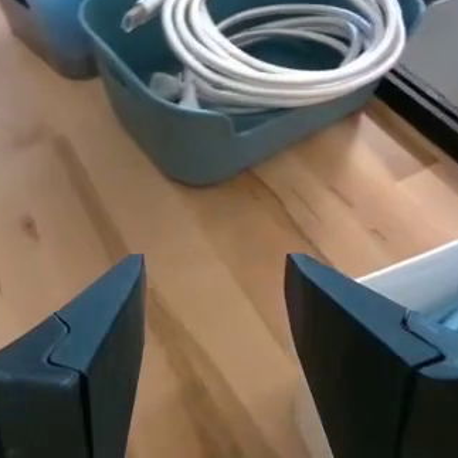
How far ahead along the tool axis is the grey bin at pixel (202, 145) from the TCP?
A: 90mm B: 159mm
B
